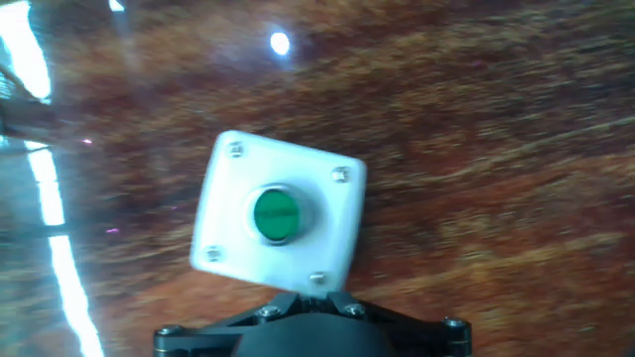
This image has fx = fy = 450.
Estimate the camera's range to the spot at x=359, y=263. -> 28.7 cm.
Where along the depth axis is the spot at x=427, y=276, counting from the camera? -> 28.6 cm.
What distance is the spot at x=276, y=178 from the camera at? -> 21.5 cm.
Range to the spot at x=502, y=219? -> 28.6 cm.
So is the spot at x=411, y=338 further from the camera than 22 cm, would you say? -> Nope.
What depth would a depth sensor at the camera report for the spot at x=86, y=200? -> 29.0 cm.
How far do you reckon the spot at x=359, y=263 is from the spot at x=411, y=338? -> 17.1 cm.
